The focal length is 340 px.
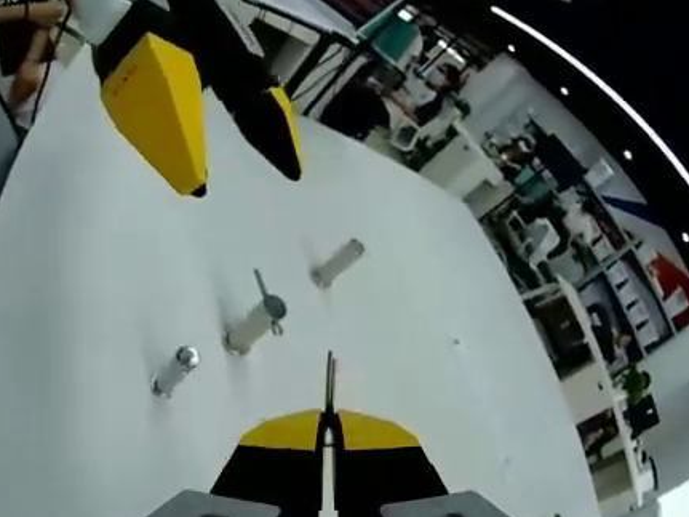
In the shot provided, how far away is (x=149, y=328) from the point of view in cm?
21.2

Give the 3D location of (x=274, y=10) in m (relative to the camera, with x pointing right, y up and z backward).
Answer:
(-0.108, 0.421, -0.452)

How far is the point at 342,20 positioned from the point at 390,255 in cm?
49.0

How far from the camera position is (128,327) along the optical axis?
0.659 ft

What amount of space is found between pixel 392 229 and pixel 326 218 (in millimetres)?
161

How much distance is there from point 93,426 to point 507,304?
898 millimetres

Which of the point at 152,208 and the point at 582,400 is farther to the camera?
the point at 582,400

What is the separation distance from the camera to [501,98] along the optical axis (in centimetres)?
505.1

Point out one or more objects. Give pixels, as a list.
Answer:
- cotter pin [330,380]

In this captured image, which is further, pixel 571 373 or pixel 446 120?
pixel 446 120

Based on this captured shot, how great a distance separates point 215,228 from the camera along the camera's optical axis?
1.029ft

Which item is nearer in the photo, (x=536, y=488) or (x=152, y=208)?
(x=152, y=208)

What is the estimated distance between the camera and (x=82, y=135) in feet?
0.826

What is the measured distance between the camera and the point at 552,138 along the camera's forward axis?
324.9cm

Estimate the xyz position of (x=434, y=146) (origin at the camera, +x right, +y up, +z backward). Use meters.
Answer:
(1.006, 1.230, -3.522)

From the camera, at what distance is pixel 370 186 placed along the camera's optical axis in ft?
2.063

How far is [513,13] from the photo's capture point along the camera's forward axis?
369.7 cm

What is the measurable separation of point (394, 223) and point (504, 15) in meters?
5.605
